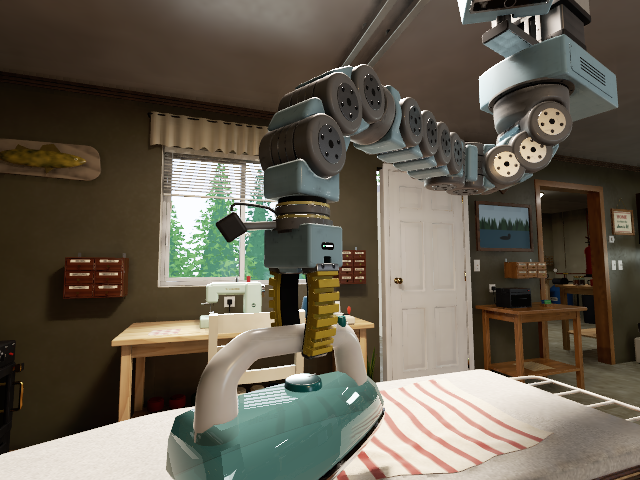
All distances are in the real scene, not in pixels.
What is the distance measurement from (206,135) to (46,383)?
6.430 feet

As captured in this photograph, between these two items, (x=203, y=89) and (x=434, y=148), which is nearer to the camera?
(x=434, y=148)

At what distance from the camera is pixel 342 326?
40.4 centimetres

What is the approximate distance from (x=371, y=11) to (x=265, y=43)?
615 mm

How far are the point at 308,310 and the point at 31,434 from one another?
108.64 inches

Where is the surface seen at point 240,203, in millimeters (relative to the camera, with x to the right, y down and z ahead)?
(-82, -38, 349)

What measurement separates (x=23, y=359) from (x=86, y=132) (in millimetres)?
1533

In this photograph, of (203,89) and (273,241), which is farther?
(203,89)

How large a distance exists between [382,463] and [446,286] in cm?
288.0

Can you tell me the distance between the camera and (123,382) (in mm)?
1802

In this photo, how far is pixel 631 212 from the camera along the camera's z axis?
420.9 cm

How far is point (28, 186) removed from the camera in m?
2.199

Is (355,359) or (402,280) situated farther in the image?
(402,280)

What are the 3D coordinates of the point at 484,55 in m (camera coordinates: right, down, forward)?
(0.993, -1.113, 2.031)

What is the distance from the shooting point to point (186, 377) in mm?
2421

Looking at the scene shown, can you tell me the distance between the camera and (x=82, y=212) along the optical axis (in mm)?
2288

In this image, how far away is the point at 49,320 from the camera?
2.181 m

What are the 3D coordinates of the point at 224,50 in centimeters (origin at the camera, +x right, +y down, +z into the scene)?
(-56.1, -111.3, 197.6)

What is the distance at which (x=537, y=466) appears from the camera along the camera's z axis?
44.2 centimetres

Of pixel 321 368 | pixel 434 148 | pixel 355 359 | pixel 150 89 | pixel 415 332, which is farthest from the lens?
pixel 415 332

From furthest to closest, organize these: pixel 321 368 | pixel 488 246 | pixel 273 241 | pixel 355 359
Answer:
pixel 488 246 → pixel 321 368 → pixel 355 359 → pixel 273 241

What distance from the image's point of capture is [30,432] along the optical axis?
2.106 m

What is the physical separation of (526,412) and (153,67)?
252.8 centimetres
